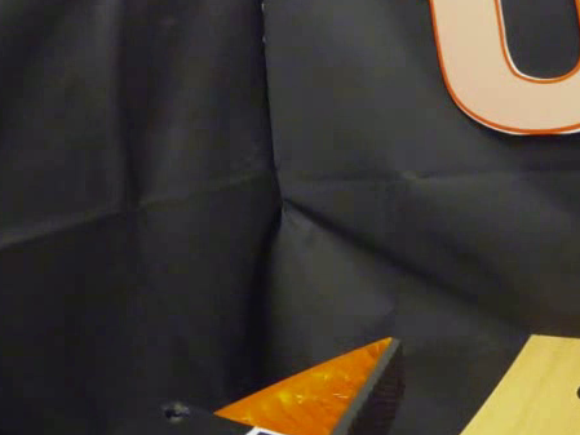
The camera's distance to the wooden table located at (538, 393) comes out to 452 mm.
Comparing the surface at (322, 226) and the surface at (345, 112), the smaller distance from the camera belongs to the surface at (345, 112).
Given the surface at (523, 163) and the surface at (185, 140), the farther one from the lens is the surface at (185, 140).
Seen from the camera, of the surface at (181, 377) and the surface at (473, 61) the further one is the surface at (181, 377).
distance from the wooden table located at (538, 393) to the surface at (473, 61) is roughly 542 mm
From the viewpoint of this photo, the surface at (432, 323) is 720 mm away.
